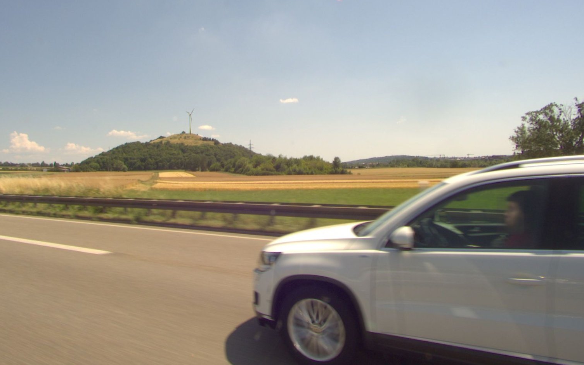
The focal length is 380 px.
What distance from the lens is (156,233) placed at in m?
10.9

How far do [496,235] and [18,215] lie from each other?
18.6 meters

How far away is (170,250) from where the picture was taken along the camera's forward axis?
26.6 ft

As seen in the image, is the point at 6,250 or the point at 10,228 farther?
the point at 10,228

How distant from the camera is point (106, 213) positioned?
1469cm

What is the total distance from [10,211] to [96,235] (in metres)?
10.8

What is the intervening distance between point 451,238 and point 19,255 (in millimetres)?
7950

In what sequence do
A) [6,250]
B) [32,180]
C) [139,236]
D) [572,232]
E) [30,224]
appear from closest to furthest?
1. [572,232]
2. [6,250]
3. [139,236]
4. [30,224]
5. [32,180]

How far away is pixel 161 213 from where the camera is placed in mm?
13972

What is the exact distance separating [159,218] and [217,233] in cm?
339

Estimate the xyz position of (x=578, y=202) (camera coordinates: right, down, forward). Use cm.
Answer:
(179, 12, 256)

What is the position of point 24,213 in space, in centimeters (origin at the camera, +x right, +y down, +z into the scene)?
(-1220, 139, 1641)

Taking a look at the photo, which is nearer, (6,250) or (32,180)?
(6,250)

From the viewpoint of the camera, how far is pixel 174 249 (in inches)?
327

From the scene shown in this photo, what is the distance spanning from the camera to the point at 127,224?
12.9 metres

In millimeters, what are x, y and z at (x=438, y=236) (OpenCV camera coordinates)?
(1125, 407, 3079)

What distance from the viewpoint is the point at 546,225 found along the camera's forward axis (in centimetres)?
251

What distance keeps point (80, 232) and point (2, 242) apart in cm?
213

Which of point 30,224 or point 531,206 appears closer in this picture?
point 531,206

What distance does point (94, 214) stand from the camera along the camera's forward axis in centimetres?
1480

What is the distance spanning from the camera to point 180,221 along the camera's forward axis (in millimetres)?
12659

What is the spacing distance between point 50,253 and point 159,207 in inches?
218

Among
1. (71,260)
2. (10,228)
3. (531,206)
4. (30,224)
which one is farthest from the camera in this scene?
(30,224)
